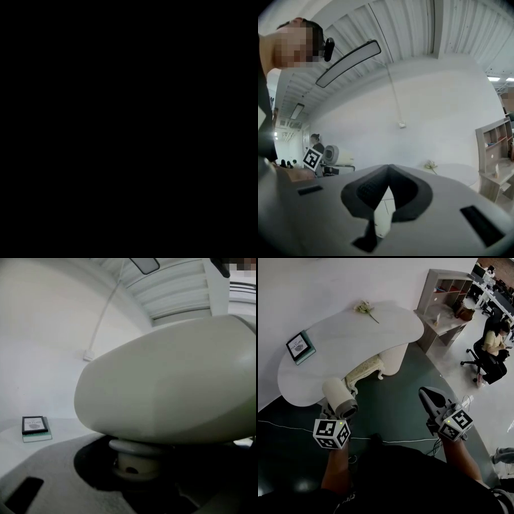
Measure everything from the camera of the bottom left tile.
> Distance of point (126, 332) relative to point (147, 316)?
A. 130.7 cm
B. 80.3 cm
B.
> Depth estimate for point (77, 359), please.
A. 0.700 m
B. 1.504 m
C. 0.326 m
A.
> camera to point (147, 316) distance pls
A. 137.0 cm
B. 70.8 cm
A.
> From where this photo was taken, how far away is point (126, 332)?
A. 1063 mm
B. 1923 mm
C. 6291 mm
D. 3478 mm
A.
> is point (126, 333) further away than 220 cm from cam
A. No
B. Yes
A.
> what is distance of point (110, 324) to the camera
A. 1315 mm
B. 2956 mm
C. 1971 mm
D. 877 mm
D.
